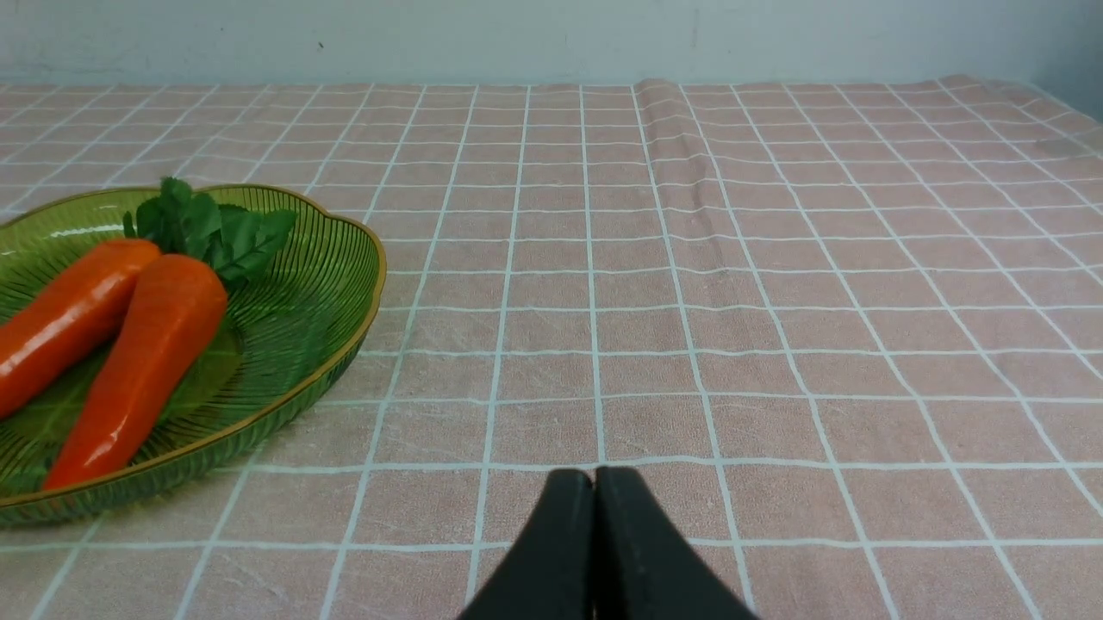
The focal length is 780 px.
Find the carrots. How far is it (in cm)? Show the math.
Location: (65, 319)
Edge pixels: (44, 288), (92, 349)
Apparent size = √((92 − 44)² + (349 − 288)²) = 78 px
Real size ≈ 3.3 cm
Distance = focal length × real size / apparent size = 780 × 3.3 / 78 = 33.0 cm
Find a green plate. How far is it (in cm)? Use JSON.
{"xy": [327, 292], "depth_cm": 40.0}
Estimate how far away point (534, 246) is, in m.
0.459
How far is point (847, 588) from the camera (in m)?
0.267
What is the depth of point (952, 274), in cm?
43.9
